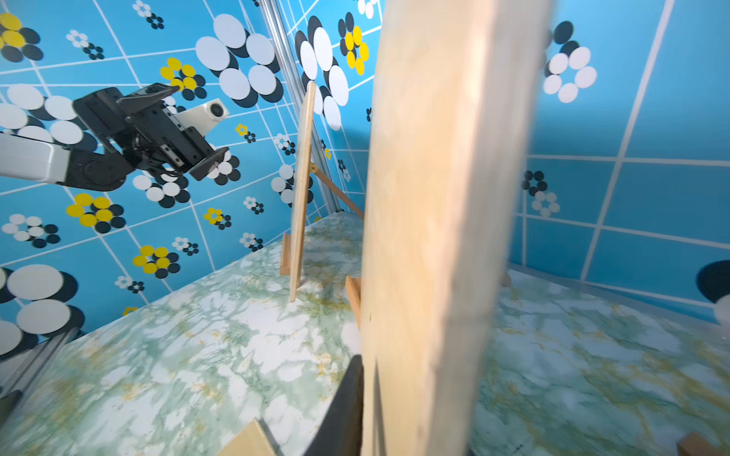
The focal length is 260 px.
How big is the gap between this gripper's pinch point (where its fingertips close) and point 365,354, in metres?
0.013

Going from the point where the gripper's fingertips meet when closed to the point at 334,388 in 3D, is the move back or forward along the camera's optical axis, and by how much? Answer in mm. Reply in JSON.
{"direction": "forward", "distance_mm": 210}

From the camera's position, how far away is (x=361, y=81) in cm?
57.4

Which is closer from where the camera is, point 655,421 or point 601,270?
point 655,421

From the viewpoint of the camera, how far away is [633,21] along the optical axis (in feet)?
0.801

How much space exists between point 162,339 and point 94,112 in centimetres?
37.2

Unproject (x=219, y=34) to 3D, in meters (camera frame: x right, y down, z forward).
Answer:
(-0.431, -0.474, 0.684)

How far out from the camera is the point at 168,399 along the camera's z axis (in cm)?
35.2

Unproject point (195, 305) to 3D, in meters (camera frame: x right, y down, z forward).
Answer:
(-0.406, 0.169, 0.561)

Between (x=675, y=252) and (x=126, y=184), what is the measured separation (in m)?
1.018

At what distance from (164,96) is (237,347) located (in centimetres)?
36.9

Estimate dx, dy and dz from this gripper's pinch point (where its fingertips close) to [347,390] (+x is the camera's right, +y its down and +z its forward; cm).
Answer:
(-1.0, -0.5, -2.1)

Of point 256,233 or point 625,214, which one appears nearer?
point 625,214

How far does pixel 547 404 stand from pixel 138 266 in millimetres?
893

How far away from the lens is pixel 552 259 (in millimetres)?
382

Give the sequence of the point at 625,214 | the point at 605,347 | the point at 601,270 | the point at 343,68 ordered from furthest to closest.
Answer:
1. the point at 343,68
2. the point at 601,270
3. the point at 625,214
4. the point at 605,347

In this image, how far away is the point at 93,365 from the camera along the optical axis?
1.514ft

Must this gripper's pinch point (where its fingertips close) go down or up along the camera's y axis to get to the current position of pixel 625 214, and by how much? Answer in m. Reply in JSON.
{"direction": "up", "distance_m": 0.060}

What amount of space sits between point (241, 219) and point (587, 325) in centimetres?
83.7

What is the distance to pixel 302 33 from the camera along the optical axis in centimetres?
68.2

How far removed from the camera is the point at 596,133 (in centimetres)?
29.6

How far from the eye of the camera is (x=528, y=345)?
29.6cm

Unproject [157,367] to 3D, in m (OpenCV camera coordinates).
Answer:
(-0.362, 0.219, 0.416)

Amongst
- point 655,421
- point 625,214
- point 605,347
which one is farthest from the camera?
point 625,214

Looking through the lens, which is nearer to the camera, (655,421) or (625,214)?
(655,421)

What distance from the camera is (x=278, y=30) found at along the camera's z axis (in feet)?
2.422

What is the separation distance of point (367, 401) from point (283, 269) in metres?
0.444
